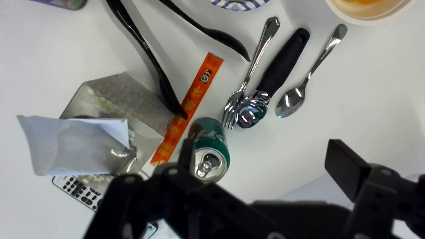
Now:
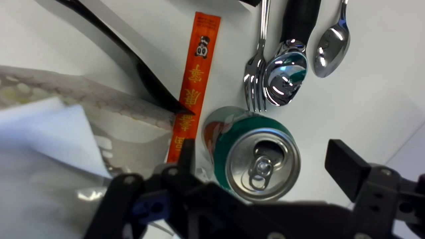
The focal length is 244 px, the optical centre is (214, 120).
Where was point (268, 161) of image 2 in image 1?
[209, 164]
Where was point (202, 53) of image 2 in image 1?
[204, 80]
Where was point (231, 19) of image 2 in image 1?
[230, 63]
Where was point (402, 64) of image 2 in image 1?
[338, 126]
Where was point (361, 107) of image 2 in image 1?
[300, 145]
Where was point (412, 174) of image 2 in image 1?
[320, 198]
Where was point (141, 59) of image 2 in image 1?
[164, 71]
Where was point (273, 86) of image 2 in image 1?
[242, 115]
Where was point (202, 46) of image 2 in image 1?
[205, 75]
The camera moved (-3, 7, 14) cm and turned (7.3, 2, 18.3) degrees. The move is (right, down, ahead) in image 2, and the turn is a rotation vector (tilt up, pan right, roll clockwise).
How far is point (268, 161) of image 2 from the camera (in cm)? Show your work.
Match in image 1: (209, 164)
Lens distortion: small
Corrected for the turn = (209, 164) rotated by (-7.3, -2, -18.3) degrees = (220, 197)
Disparity in x = 220 - 268 = -48 px
Pixels from centre = 220 - 214 = 6 px
Depth = (focal length * move right - pixels from centre * move ahead) / disparity = (244 * (-3) - 6 * 14) / (-48) = (-732 - 84) / (-48) = -816 / (-48) = 17.0 cm
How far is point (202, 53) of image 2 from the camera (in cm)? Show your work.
Match in image 1: (204, 80)
Lens distortion: small
Corrected for the turn = (204, 80) rotated by (-7.3, -2, -18.3) degrees = (189, 117)
Disparity in y = 117 - 53 = 64 px
Pixels from centre = 117 - 120 = -3 px
Depth = (focal length * move down - pixels from centre * move ahead) / disparity = (244 * 7 - (-3) * 14) / 64 = (1708 - (-42)) / 64 = 1750 / 64 = 27.3 cm
